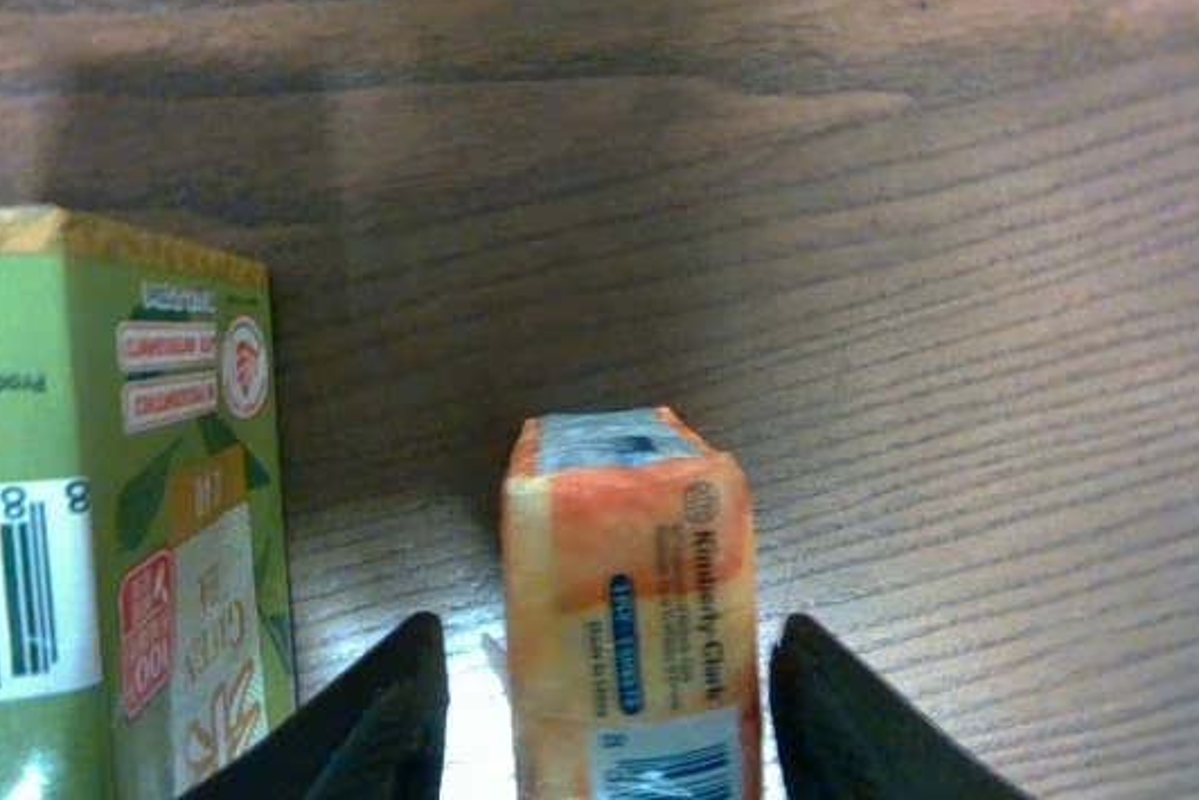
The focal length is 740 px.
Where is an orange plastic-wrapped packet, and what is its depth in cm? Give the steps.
Position in the image: (629, 550)
Edges: (509, 610), (754, 602)
Size in the image = sqrt((754 - 509)^2 + (610 - 602)^2) = 245 px
Actual size: about 2.5 cm
Distance = focal length * actual size / size in the image = 740 * 2.5 / 245 = 7.6 cm
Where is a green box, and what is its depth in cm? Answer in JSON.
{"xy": [84, 616], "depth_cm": 6.3}
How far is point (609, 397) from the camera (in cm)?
12.2
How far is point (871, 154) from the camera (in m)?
0.123
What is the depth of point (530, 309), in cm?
12.0
